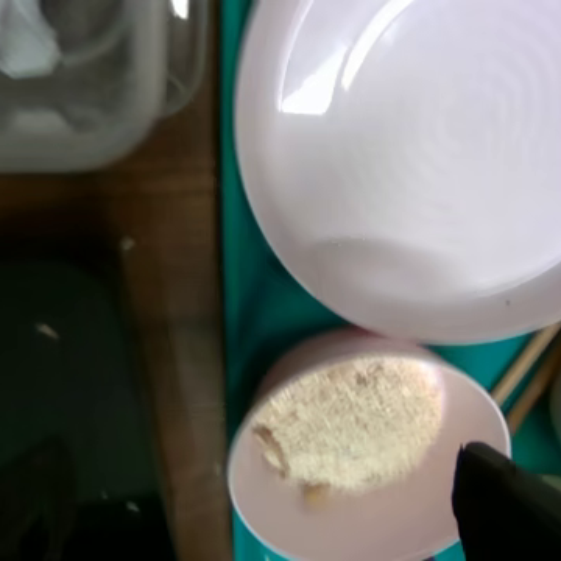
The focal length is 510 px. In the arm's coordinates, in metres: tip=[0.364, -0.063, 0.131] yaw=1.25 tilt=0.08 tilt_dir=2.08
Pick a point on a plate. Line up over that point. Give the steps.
Plate: pixel (471, 155)
Spot straight below the gripper: (249, 245)
Gap right in the image ≈ 0.091 m
Gap up in the image ≈ 0.038 m
Image right, in the arm's axes = (cos(yaw), sin(yaw)) = (cos(1.25), sin(1.25)) = (0.315, 0.949)
Image up, in the arm's axes = (-sin(yaw), cos(yaw)) = (-0.949, 0.315)
Move = gap right × image right + gap up × image up = 0.091 × (0.315, 0.949) + 0.038 × (-0.949, 0.315) = (-0.007, 0.098) m
Target = tip + move = (0.364, -0.063) + (-0.007, 0.098) = (0.357, 0.035) m
Length of the move = √((-0.007)² + 0.098²) = 0.098 m
Already lined up (within 0.02 m)? 0.098 ≥ 0.02, so no
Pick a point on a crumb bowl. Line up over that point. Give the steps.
Crumb bowl: pixel (352, 429)
Spot straight below the gripper: (249, 245)
Gap right in the image ≈ 0.051 m
Gap up in the image ≈ -0.095 m
Image right, in the arm's axes = (cos(yaw), sin(yaw)) = (cos(1.25), sin(1.25)) = (0.315, 0.949)
Image up, in the arm's axes = (-sin(yaw), cos(yaw)) = (-0.949, 0.315)
Move = gap right × image right + gap up × image up = 0.051 × (0.315, 0.949) + (-0.095) × (-0.949, 0.315) = (0.106, 0.018) m
Target = tip + move = (0.364, -0.063) + (0.106, 0.018) = (0.470, -0.045) m
Length of the move = √(0.106² + 0.018²) = 0.108 m
Already lined up (within 0.02 m)? 0.108 ≥ 0.02, so no
